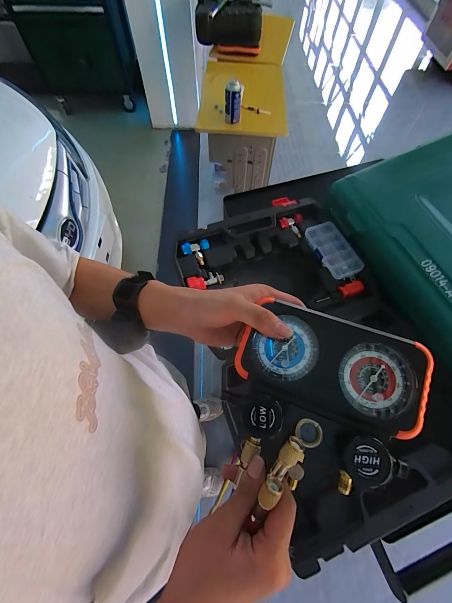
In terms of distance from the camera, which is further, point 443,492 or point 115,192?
point 115,192

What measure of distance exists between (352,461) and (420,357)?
0.106 meters

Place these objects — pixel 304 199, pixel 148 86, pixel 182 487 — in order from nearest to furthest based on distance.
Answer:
pixel 182 487 < pixel 304 199 < pixel 148 86

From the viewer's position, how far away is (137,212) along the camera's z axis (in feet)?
6.691

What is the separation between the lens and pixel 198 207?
7.495ft

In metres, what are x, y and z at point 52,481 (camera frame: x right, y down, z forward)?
(-0.109, 0.113, 0.177)

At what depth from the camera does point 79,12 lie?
1867mm

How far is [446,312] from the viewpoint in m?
0.440

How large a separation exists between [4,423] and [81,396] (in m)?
0.054

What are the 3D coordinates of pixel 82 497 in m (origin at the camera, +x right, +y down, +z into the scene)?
(-0.099, 0.136, 0.196)

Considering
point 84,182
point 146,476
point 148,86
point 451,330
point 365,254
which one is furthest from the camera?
point 148,86

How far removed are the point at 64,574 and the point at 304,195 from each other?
26.91 inches

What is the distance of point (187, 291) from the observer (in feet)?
0.995

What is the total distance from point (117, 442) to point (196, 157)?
2.363 meters

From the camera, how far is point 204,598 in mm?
198

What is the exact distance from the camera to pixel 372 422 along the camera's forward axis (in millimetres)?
225

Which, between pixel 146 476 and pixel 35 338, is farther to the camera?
pixel 146 476

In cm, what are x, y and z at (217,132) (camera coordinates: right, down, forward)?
(-3.4, -72.3, 117.1)

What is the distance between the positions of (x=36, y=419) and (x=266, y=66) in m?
1.741

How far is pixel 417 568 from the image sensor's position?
0.418 meters

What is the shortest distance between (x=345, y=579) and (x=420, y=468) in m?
1.304

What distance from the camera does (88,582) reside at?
208mm

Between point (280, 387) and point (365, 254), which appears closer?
point (280, 387)
